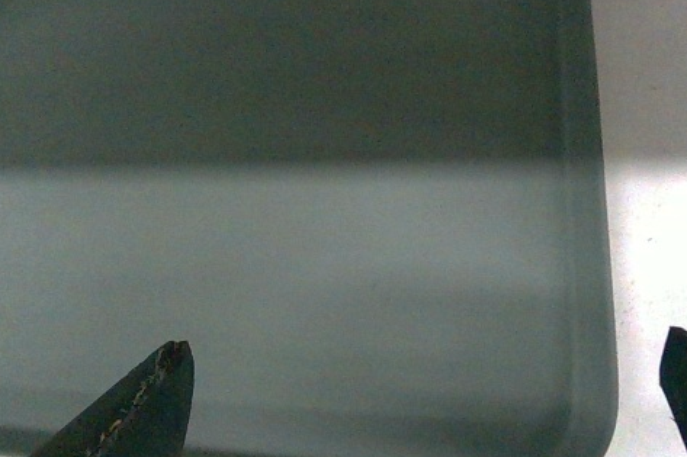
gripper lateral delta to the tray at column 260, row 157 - left: 0.053 meters
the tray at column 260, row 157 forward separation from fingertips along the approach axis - 0.130 meters
